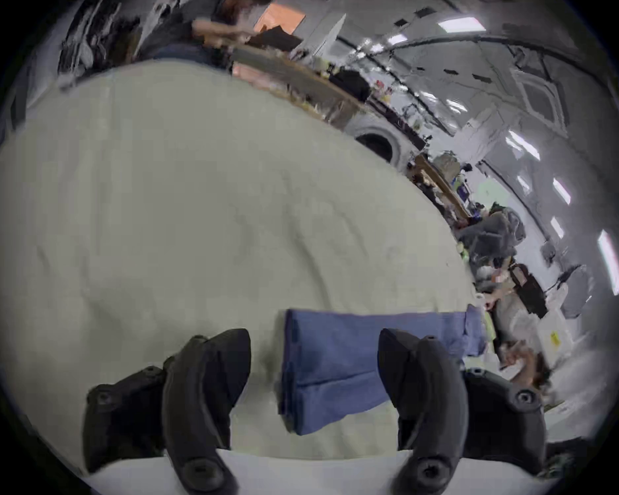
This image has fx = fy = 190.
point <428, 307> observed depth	0.326 metres
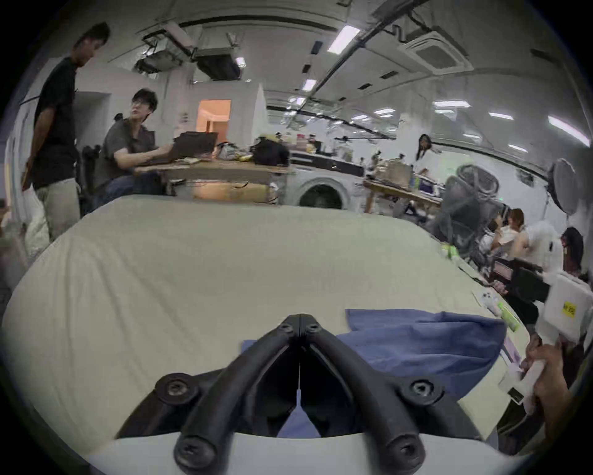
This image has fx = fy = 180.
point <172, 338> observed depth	0.212 metres
